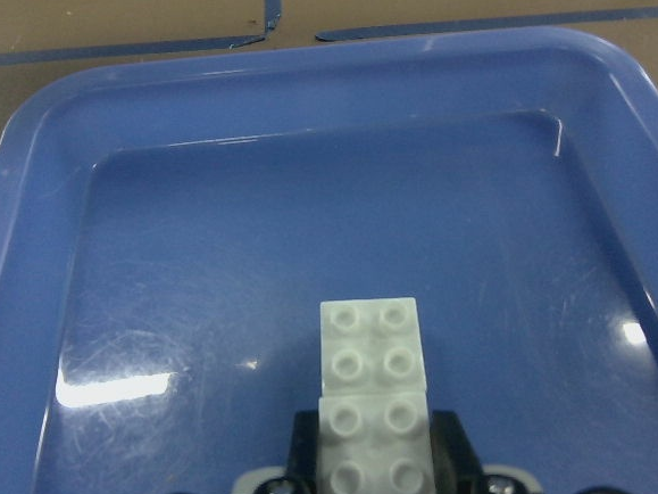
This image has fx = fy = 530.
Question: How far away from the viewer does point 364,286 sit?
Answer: 20.1 centimetres

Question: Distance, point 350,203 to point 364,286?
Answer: 4.1 centimetres

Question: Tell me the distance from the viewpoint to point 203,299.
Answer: 20.1 centimetres

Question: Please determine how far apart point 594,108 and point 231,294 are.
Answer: 17.2 centimetres

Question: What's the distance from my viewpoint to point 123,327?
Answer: 19.6 centimetres

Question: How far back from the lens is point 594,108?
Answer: 22.4 centimetres

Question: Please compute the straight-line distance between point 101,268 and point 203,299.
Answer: 4.6 centimetres

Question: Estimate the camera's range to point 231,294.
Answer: 20.2 centimetres

